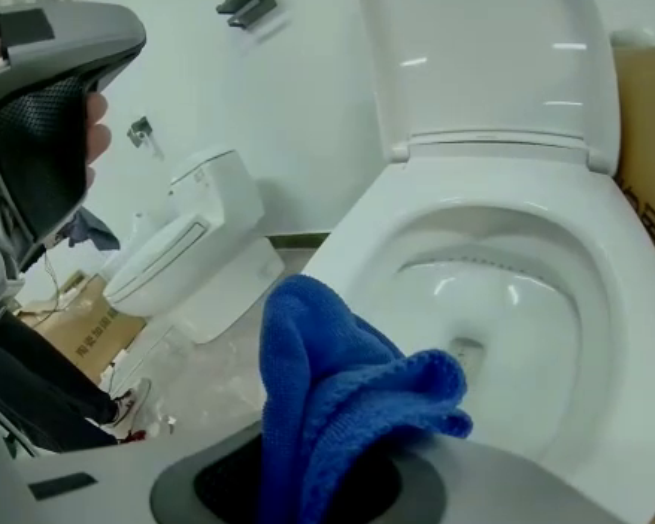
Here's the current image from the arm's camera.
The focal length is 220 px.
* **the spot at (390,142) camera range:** 416 mm
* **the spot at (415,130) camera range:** 404 mm
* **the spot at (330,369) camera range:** 86 mm
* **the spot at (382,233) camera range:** 280 mm
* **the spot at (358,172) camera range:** 858 mm
